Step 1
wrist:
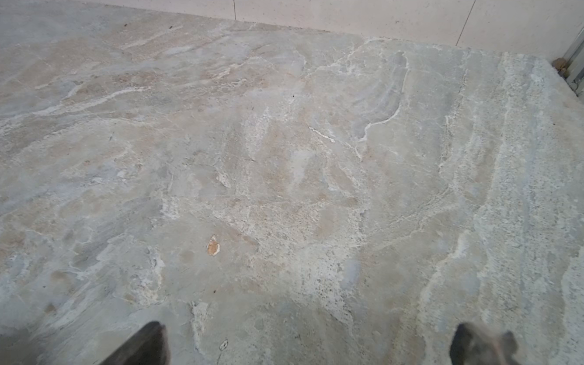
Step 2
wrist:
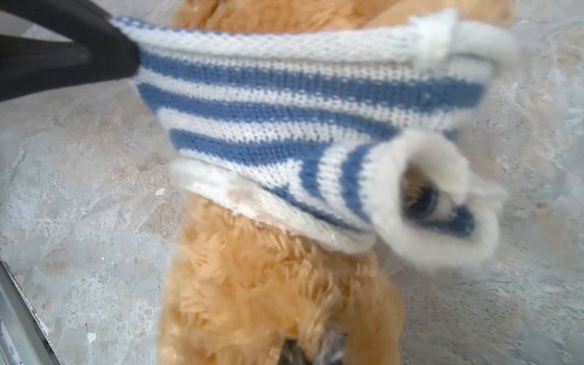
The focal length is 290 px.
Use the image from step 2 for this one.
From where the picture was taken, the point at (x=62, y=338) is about 236 mm away.
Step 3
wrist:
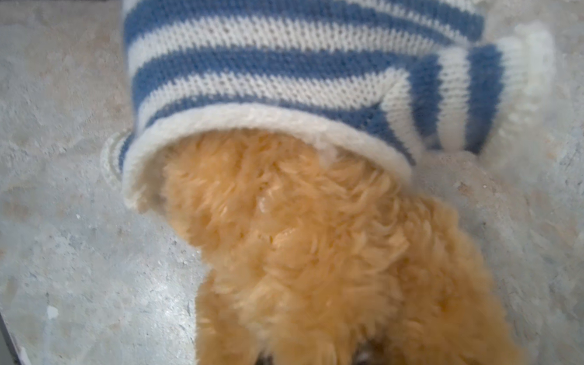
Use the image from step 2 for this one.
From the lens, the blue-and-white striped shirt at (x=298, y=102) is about 89 mm away.
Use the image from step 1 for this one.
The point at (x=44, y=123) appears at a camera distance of 255 mm.
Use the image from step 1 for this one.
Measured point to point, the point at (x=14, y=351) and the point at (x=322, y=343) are 154 mm apart.
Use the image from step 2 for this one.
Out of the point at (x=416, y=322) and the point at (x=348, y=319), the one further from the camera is the point at (x=416, y=322).
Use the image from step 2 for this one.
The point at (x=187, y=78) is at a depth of 104 mm.
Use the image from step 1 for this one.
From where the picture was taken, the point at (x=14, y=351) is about 154 mm away.
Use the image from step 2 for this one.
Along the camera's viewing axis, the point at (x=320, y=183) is 81 mm out.
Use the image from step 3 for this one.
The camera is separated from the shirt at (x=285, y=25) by 76 mm.
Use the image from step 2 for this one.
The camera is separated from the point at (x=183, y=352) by 103 mm.
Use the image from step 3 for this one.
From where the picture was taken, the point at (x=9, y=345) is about 188 mm away.
